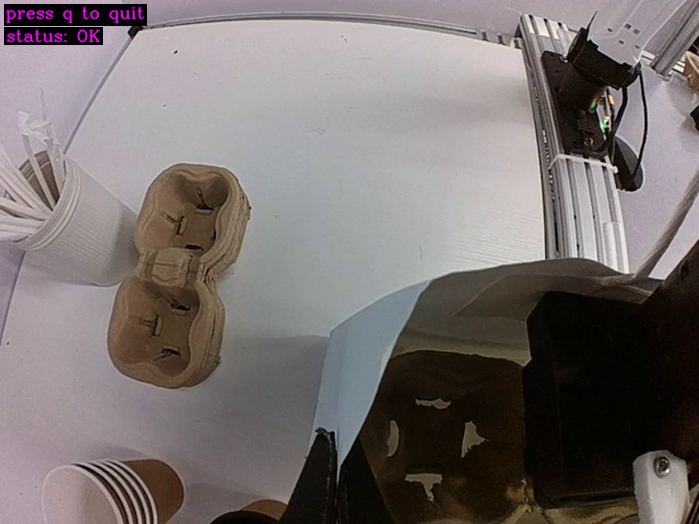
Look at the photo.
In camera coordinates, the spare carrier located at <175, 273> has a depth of 31.1cm.
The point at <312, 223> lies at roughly 40.8cm from the camera.
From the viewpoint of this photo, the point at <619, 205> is 38.6cm away.
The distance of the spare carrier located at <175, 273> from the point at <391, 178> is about 25.8cm.
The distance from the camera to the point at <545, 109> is 43.8cm.
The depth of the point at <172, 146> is 45.8cm.
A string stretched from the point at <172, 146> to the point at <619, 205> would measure 60.3cm.
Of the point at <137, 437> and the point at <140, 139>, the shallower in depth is the point at <137, 437>.
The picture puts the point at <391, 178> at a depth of 42.2cm.
